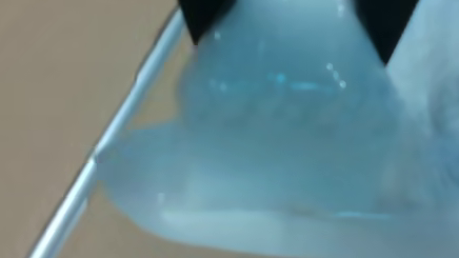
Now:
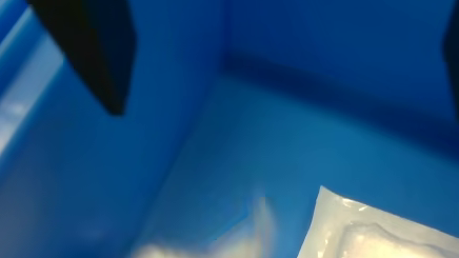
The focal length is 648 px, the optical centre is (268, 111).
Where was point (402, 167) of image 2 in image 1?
out of view
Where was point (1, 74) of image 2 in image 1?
out of view
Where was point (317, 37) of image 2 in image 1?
out of view
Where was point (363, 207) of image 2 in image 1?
out of view
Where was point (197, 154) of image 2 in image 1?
out of view
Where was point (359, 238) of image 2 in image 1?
out of view
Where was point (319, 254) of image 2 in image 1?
out of view
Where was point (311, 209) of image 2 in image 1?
out of view
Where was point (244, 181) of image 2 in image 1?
out of view
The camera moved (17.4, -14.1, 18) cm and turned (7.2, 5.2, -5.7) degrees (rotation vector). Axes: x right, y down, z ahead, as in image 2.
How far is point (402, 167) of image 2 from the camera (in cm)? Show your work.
In image 1: out of view, so can't triangulate
Depth ≈ 26.3 cm
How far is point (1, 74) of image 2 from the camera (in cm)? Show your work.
In image 1: out of view, so can't triangulate
Depth ≈ 13.2 cm
